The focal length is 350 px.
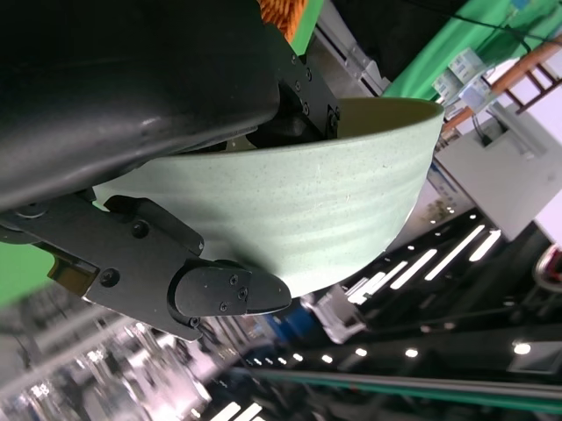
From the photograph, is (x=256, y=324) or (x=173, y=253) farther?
(x=256, y=324)

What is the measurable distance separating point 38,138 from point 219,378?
5.40m

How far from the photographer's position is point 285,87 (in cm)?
11.5

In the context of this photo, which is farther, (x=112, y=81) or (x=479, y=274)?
(x=479, y=274)

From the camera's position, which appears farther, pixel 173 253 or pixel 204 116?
pixel 173 253

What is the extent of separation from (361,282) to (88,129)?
518.1 centimetres

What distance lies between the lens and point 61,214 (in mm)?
76

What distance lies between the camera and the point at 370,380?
407.7 centimetres

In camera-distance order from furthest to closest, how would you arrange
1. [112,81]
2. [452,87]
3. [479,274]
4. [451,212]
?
[451,212] → [479,274] → [452,87] → [112,81]

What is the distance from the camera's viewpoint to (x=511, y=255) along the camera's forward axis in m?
3.94

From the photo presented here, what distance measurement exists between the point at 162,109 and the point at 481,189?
1.19m

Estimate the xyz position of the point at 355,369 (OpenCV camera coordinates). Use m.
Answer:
(0.936, 2.176, 4.703)

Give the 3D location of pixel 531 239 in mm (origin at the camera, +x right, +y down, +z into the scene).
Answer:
(2779, 325, 3867)

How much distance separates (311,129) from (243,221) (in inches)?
1.68

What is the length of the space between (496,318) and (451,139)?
3.24 metres

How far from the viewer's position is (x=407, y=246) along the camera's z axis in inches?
201.19

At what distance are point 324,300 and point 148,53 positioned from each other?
265.7 centimetres

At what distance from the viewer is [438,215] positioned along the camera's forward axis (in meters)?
5.08

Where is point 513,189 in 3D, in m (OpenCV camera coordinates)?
(0.721, -0.068, 1.087)

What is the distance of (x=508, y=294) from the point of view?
3.66 metres

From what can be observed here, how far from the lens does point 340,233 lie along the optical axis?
13.9cm

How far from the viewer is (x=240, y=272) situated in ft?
0.40

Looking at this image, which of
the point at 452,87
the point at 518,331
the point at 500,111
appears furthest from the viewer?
the point at 518,331
